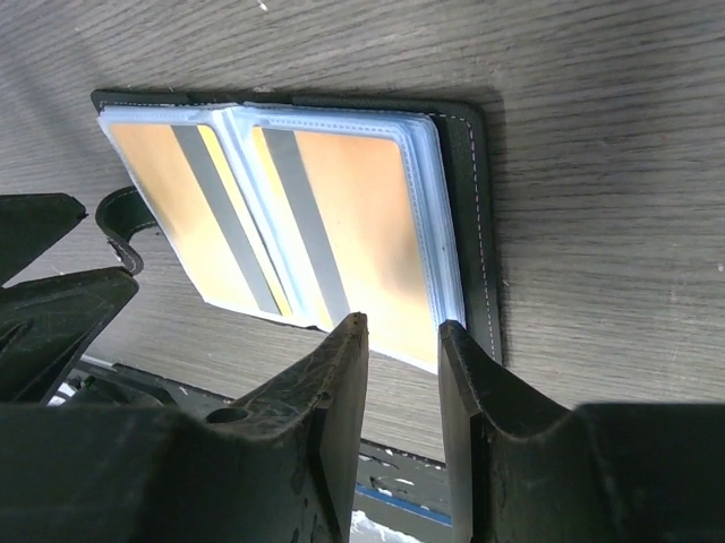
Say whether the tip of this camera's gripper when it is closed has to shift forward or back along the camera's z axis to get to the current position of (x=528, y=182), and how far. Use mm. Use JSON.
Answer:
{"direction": "back", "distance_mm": 29}

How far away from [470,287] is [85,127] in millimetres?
177

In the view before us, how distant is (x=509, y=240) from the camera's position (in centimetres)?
13.5

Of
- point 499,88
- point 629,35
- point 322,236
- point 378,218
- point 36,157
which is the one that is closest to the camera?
point 629,35

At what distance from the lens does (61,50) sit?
0.629ft

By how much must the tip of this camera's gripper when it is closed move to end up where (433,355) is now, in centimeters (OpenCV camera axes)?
(1.3, 1.2, 2.0)

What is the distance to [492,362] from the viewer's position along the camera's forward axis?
10.3 centimetres

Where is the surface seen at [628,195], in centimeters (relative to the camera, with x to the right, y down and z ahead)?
(6.2, -1.8, 10.8)

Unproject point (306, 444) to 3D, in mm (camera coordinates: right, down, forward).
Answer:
(-7, 23, 65)

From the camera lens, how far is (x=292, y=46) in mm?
134

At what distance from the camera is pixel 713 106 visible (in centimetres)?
8.8

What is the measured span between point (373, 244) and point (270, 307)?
7.8cm

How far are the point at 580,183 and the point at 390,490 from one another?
254 millimetres

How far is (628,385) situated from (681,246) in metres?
0.056

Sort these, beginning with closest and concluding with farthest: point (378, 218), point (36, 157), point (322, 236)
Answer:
point (378, 218) < point (322, 236) < point (36, 157)

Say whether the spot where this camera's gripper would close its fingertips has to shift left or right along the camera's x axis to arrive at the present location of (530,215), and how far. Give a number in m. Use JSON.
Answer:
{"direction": "right", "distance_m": 0.032}

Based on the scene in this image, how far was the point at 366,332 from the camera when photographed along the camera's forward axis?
0.143 meters

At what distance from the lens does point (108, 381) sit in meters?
0.468

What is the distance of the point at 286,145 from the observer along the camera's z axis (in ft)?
0.475

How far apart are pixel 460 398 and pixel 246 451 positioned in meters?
0.050

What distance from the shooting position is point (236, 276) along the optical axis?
0.210 metres

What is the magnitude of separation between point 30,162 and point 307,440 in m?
0.275

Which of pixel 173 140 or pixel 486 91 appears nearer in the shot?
pixel 486 91

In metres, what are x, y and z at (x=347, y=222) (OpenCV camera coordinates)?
(-0.004, -0.015, 0.151)

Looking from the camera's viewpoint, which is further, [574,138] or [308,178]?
[308,178]

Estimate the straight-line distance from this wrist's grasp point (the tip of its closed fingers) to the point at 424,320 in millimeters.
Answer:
13

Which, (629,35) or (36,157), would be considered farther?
(36,157)
